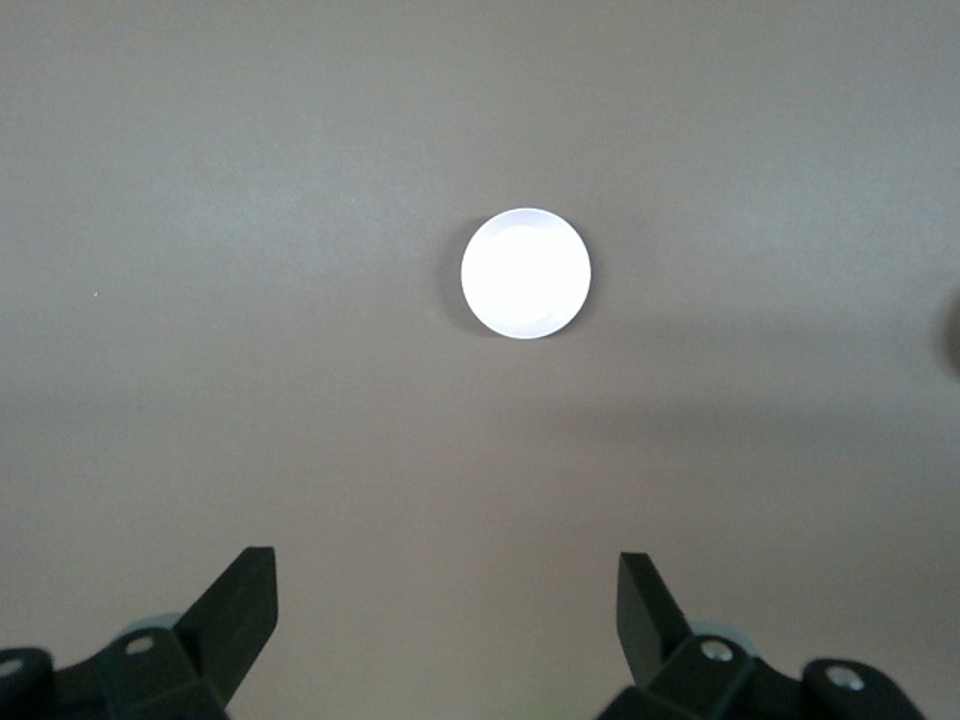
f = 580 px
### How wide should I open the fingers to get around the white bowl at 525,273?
I'd put it at 12.5 centimeters.

